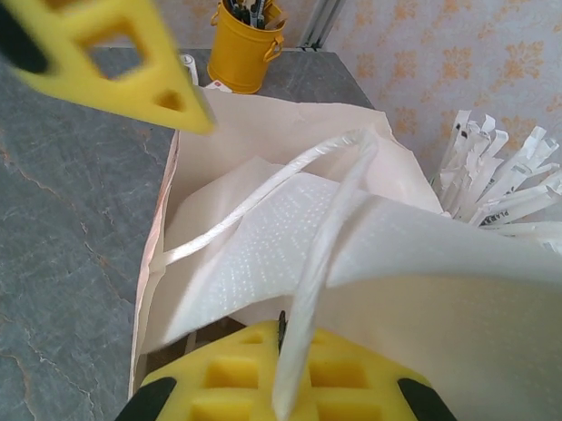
Point (435, 8) closer than 70 centimeters to the lens? Reply YES or NO.
YES
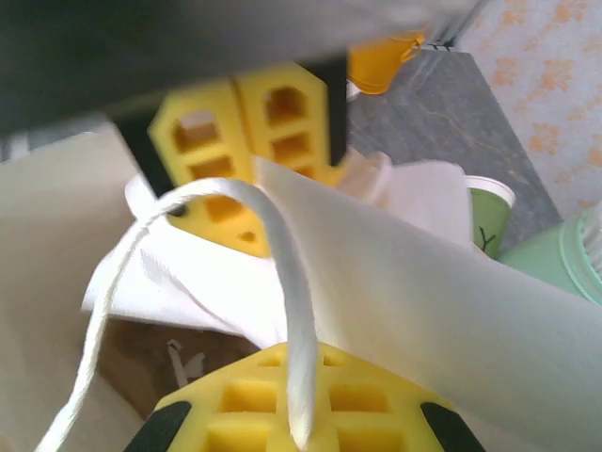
Point (457, 74) closer than 30 centimeters to the lens? Reply YES or NO.
NO
